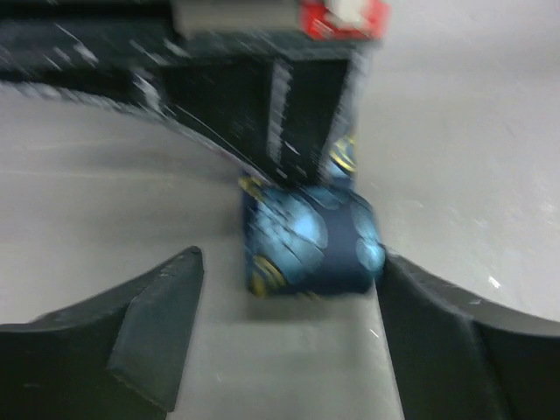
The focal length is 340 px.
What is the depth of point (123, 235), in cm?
16.3
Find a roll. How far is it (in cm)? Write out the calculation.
Pixel: (308, 237)
Edges: (246, 236), (379, 234)
Size in the image = √((379 − 246)² + (236 − 234)²) = 133 px
Real size ≈ 5.3 cm
Distance = focal length × real size ÷ size in the image = 340 × 5.3 ÷ 133 = 13.5 cm
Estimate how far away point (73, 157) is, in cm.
17.1
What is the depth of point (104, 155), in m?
0.173
